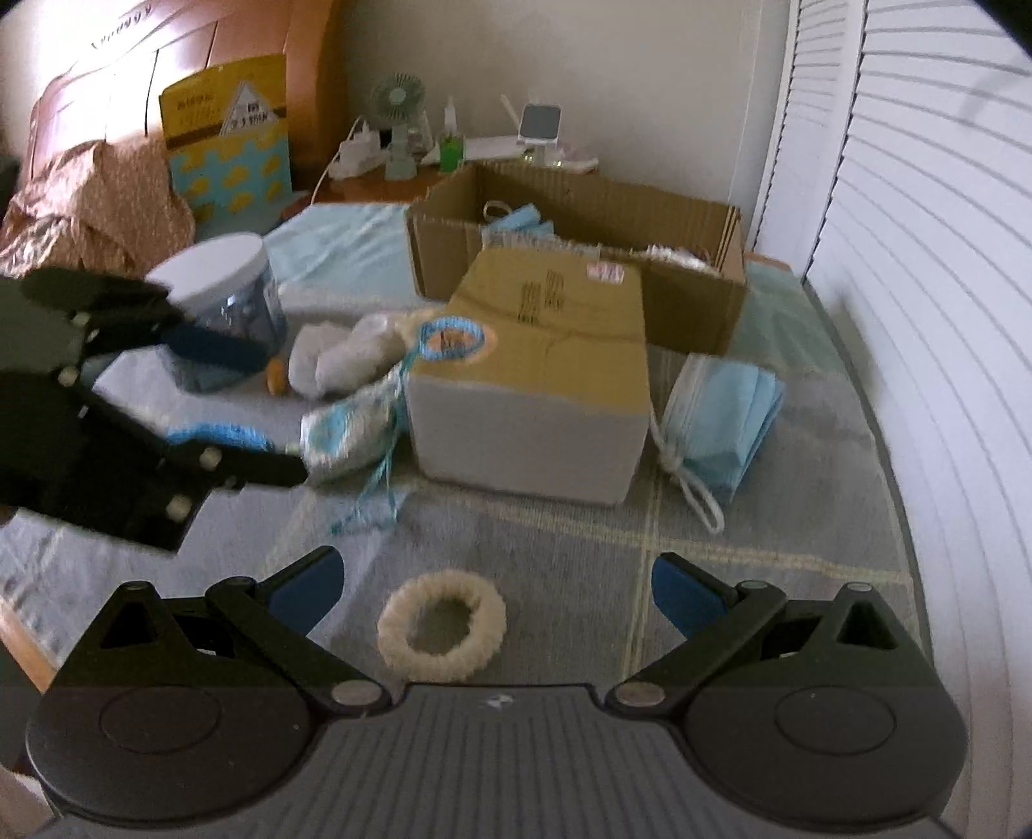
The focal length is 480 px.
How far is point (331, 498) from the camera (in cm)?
21.4
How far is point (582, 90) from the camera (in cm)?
75.0
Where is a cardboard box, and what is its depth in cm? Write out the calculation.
Pixel: (546, 412)
Edges: (450, 360), (648, 387)
Size in pixels = √((648 − 450)² + (387 − 360)²) = 200 px
Real size ≈ 7.7 cm
Depth = focal length × real size / size in pixels = 480 × 7.7 / 200 = 18.5 cm
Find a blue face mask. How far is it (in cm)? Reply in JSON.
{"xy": [722, 406], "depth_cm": 20.9}
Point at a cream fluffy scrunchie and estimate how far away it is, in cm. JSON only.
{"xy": [406, 604], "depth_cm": 16.4}
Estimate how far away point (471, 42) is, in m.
0.723
